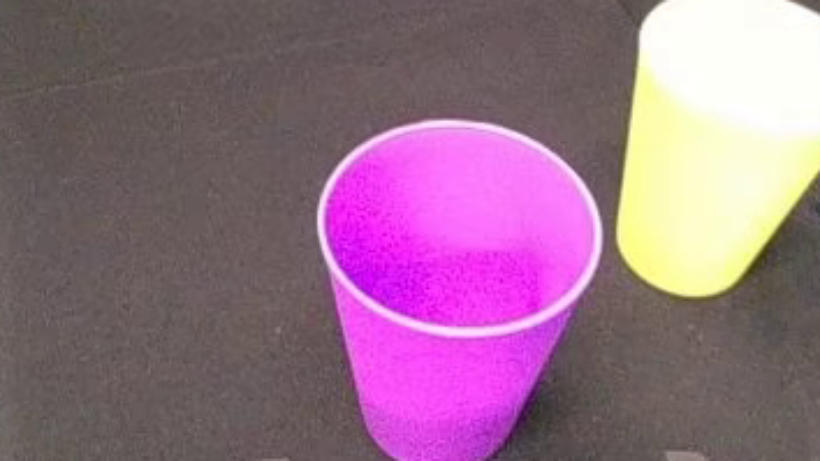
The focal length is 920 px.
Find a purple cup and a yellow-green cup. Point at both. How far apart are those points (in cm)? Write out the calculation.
Purple cup: at (459, 230), depth ≈ 24.7 cm
Yellow-green cup: at (751, 86), depth ≈ 25.8 cm
Difference across the image ≈ 9.3 cm
Depth difference = 25.8 − 24.7 = 1.1 cm
Distance = √(difference across the image² + depth difference²) = √(9.3² + 1.1²) = 9.4 cm
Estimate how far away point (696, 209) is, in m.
0.261
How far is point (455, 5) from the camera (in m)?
0.399
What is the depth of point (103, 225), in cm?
30.4
